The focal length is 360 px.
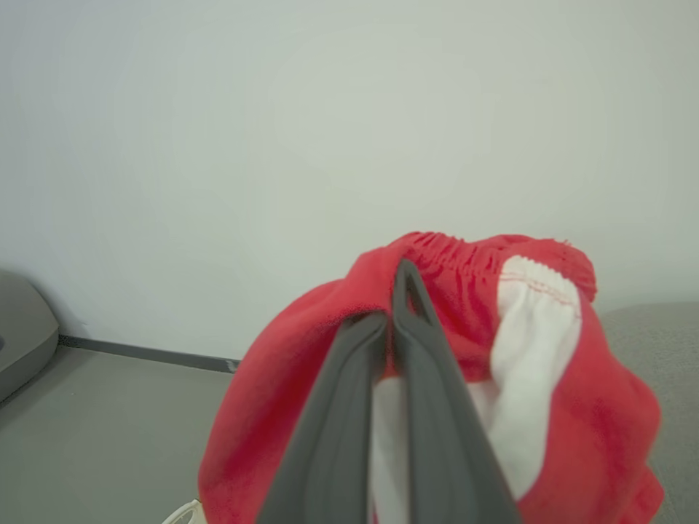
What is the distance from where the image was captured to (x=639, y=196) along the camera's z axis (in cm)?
43.1

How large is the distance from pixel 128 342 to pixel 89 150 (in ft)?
1.838

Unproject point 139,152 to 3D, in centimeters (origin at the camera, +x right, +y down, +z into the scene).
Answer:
(-39.1, -20.5, 69.0)

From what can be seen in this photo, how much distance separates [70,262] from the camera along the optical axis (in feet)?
3.105

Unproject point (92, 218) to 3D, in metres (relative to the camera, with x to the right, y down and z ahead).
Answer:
(-0.578, -0.098, 0.835)

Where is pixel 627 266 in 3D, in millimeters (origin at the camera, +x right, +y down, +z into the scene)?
(393, 7, 479)

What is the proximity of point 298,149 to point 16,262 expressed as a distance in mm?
985

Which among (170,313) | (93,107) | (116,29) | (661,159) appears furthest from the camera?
(170,313)

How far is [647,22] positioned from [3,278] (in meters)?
1.393

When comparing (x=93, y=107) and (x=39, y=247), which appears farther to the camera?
(x=39, y=247)

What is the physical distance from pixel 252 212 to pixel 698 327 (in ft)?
2.141

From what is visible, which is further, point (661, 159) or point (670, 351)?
point (661, 159)

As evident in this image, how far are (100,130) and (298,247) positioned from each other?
1.439 ft

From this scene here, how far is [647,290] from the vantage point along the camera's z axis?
486mm

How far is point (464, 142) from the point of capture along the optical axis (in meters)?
0.476

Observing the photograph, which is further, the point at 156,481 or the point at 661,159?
the point at 156,481

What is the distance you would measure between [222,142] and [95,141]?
300 mm

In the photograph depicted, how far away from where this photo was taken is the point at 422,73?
450 millimetres

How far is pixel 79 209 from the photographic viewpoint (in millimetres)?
834

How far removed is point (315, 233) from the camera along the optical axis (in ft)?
2.109

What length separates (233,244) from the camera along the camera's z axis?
0.726 m

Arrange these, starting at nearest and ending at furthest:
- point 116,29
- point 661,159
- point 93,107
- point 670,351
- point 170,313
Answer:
point 670,351 → point 661,159 → point 116,29 → point 93,107 → point 170,313

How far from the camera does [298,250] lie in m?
0.676
